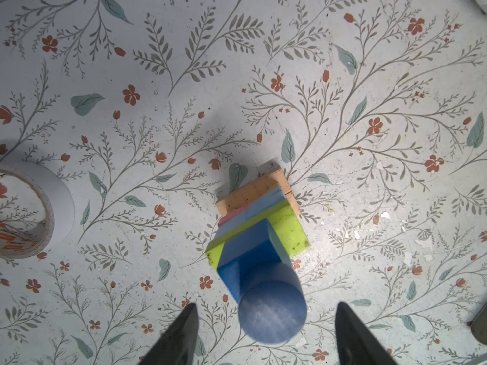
(1) Measured only along the gripper's pointing direction, how far away from the fingertips is the tape roll at [14, 207]?
Solution: 0.145 m.
(2) For alignment with the tape roll at [14, 207], would you move the gripper left or right?
Solution: Left.
